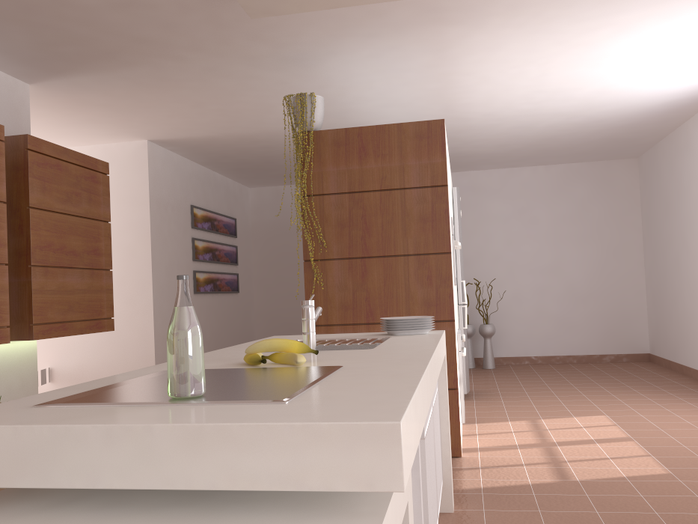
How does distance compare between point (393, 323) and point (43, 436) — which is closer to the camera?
point (43, 436)

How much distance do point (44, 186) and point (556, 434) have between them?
11.8ft

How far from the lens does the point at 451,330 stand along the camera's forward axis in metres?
3.91

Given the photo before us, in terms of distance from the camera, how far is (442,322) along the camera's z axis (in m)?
3.92

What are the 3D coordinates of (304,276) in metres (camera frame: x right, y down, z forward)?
(-0.27, 0.09, 4.08)

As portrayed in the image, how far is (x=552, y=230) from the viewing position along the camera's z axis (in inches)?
331

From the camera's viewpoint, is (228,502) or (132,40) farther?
(132,40)

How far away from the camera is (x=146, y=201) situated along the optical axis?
20.1ft

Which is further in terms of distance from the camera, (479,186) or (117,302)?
(479,186)

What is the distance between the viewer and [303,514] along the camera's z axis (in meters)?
1.02

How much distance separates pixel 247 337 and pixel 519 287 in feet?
11.7

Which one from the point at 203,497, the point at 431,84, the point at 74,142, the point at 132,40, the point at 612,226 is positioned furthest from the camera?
the point at 612,226

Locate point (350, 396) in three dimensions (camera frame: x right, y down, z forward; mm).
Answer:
(3, 244, 1200)

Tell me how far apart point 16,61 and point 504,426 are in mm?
4000

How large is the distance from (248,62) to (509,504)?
3023 millimetres

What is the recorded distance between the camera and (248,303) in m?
8.75

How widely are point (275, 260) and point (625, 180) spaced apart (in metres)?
4.58

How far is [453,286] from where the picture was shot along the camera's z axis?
13.6 ft

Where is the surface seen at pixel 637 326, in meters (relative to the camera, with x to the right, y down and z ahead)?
(3.53, 0.79, 8.18)

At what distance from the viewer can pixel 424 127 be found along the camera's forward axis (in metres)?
3.99

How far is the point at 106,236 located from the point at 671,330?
5882mm

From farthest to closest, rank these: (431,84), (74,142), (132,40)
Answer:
1. (74,142)
2. (431,84)
3. (132,40)

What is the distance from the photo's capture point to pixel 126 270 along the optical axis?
6136mm
